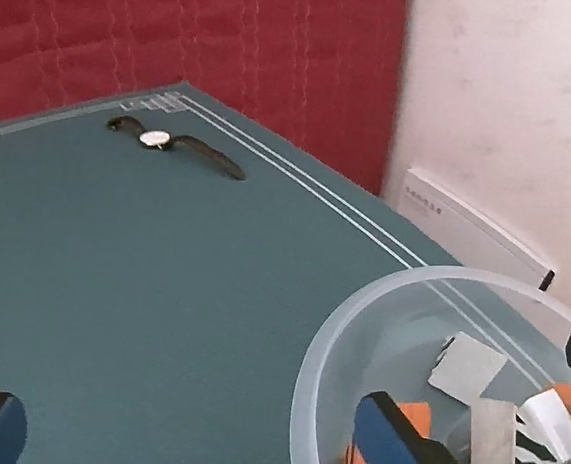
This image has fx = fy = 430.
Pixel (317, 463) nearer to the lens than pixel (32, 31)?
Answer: yes
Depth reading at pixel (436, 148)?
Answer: 86.3 cm
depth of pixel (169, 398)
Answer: 18.9 cm
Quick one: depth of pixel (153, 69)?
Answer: 54.1 cm
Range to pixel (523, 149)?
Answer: 69.4 cm
